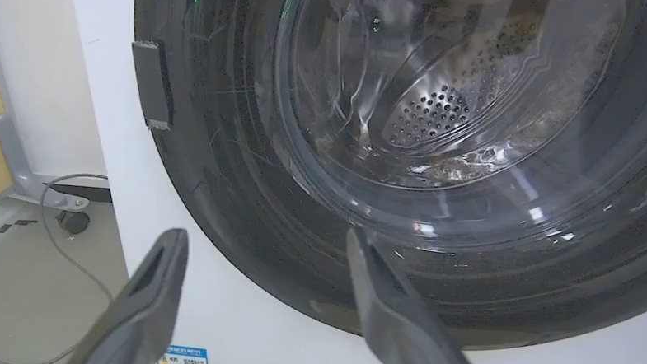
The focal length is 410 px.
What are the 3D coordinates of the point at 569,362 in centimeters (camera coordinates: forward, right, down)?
(45.3, 27.1, 20.0)

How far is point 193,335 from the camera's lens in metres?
0.450

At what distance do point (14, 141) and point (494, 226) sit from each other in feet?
3.275

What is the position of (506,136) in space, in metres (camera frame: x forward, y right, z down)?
(0.384, 0.162, -0.040)

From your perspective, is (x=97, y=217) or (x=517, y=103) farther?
(x=97, y=217)

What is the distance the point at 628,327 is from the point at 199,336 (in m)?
0.462

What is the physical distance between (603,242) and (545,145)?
0.096 m

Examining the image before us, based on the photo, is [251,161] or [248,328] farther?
[248,328]

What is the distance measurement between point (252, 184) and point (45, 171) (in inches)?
34.44

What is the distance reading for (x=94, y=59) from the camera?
30.7 cm

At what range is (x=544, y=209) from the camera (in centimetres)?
38.4

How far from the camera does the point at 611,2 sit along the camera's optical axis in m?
0.323

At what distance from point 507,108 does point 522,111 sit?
0.014 m

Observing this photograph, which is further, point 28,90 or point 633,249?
point 28,90

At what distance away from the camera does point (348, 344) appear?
448 millimetres

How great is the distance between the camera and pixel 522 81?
1.191 feet

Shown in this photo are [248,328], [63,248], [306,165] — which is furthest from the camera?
[63,248]

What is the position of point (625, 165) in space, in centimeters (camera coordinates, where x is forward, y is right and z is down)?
(36.0, 25.1, -1.3)

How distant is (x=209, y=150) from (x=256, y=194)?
5.7cm

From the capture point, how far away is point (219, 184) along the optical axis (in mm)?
329

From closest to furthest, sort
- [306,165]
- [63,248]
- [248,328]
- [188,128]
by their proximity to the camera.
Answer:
[188,128] < [306,165] < [248,328] < [63,248]

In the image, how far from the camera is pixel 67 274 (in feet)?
2.461

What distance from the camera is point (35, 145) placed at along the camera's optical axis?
909 mm
